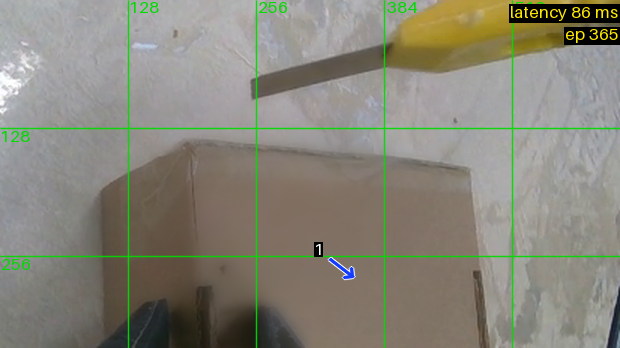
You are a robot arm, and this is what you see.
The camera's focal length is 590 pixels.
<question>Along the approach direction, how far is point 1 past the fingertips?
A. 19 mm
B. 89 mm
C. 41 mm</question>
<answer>A. 19 mm</answer>
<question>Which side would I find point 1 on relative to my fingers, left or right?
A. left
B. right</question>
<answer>B. right</answer>
